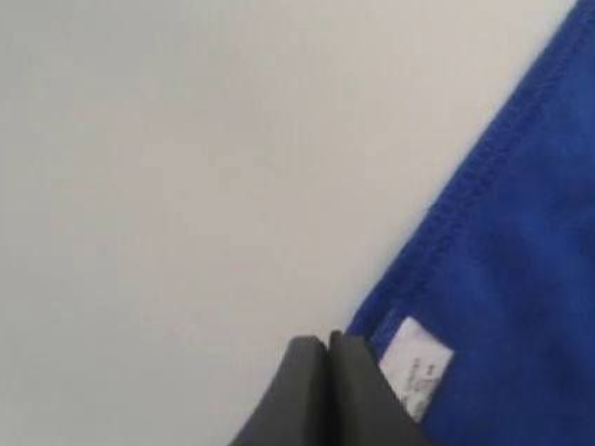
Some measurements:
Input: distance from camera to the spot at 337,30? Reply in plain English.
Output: Along the camera's viewing axis, the spot at 337,30 is 21.4 centimeters out.
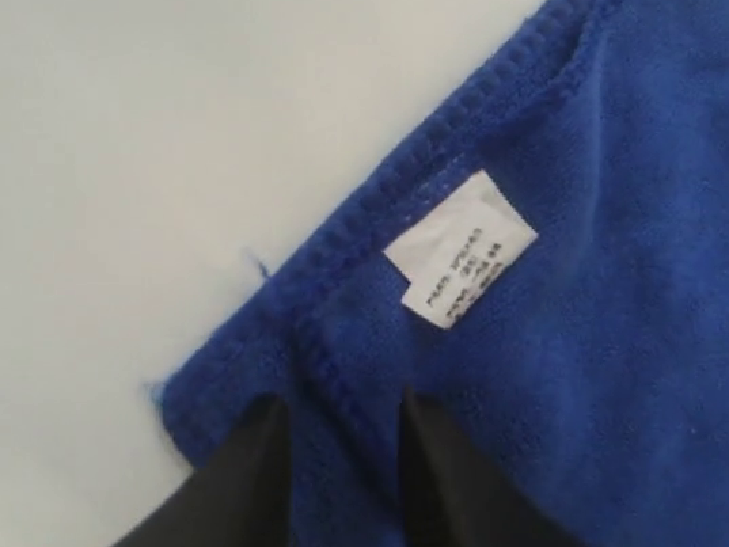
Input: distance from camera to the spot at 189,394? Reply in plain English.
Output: Along the camera's viewing axis, the spot at 189,394 is 11.5 centimeters out.
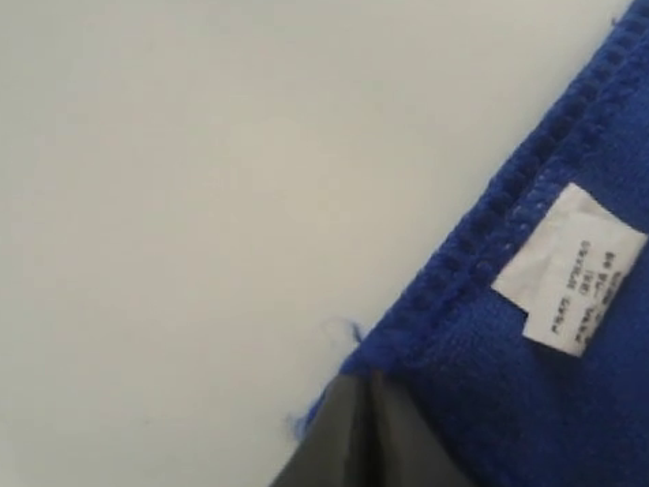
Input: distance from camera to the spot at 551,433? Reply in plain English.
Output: Along the camera's viewing axis, the spot at 551,433 is 12.9 centimeters out.
